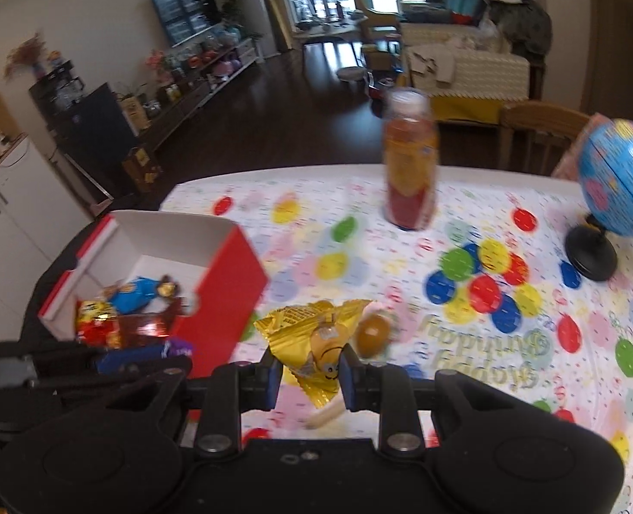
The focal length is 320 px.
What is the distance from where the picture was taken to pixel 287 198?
0.530m

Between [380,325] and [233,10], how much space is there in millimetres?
4641

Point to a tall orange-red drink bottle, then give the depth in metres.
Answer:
[410,163], 0.351 metres

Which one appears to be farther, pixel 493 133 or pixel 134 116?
pixel 134 116

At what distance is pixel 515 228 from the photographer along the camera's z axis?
39.5 cm

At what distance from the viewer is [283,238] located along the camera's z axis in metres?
0.471

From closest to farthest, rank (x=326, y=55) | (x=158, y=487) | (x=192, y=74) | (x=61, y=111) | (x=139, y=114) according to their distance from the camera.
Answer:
(x=158, y=487)
(x=61, y=111)
(x=139, y=114)
(x=192, y=74)
(x=326, y=55)

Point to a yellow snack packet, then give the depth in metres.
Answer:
(318, 340), 0.132 metres

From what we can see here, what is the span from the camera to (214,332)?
327 millimetres

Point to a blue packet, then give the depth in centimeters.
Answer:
(134, 294), 41.0 centimeters

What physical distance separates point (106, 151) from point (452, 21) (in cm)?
287.1

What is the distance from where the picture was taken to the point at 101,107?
67.33 inches

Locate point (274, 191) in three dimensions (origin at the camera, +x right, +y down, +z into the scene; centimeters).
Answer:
(-7.3, -11.6, 55.2)

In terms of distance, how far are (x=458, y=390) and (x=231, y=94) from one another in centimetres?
379.6

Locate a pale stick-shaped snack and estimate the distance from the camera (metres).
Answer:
(324, 417), 0.296 metres

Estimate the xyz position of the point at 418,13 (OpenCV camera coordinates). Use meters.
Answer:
(0.864, -2.069, 2.024)

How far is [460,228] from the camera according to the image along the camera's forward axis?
415 mm

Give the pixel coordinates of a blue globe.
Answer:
(619,185)

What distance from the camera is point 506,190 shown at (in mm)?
445

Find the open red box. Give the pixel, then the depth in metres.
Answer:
(227,279), 0.339 metres

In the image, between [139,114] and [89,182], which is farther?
[139,114]

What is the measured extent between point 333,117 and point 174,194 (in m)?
1.941

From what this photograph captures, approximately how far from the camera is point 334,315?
0.140m
